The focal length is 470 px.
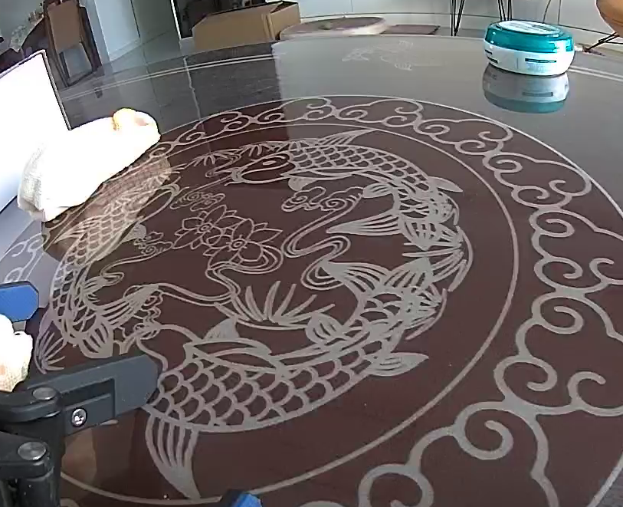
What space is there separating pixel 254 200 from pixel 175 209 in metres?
0.050

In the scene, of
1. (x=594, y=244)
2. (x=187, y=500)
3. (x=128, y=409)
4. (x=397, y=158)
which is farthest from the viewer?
(x=397, y=158)

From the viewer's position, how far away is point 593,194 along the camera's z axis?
0.205m

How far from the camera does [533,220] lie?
0.195 metres

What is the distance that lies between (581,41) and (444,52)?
239.1cm

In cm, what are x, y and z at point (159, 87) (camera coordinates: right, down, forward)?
(-18.7, -20.1, 51.9)

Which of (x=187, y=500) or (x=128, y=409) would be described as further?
(x=128, y=409)

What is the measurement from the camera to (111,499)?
0.134 metres

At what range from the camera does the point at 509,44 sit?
34.2cm

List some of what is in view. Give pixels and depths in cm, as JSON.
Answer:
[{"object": "cuffed glove", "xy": [83, 163], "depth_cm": 30.3}]

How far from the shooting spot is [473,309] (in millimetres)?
162

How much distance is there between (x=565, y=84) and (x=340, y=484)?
0.349 metres

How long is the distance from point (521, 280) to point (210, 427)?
0.412ft

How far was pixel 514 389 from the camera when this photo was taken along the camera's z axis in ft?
0.435

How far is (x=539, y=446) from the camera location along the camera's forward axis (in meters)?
0.115

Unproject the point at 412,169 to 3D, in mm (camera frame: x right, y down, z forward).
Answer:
(51, -45, 244)

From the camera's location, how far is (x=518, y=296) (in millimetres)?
162

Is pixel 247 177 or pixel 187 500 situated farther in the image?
pixel 247 177
